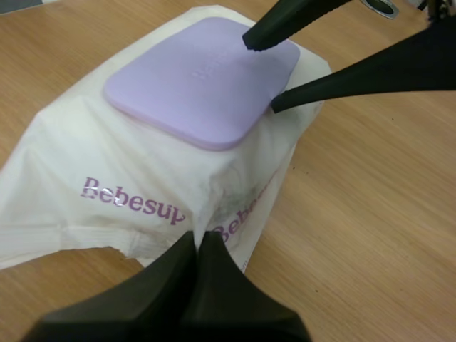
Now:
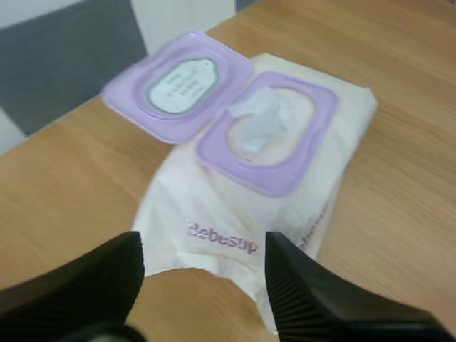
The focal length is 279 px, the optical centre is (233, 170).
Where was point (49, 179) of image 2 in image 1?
out of view
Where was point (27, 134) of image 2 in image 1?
out of view
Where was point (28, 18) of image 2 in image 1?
out of view
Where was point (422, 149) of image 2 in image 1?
[358, 137]
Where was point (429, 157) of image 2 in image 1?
[364, 146]
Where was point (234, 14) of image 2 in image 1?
out of view
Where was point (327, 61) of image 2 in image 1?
hidden
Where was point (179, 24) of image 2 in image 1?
out of view
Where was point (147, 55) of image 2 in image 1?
out of view
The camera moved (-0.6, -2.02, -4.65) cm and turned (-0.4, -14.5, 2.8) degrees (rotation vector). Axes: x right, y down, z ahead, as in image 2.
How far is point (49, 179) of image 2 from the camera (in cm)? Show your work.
Same point in image 1: out of view, so can't triangulate
Estimated depth ≈ 24.8 cm
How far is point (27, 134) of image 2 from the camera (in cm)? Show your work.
Same point in image 1: out of view, so can't triangulate
Estimated depth ≈ 26.8 cm
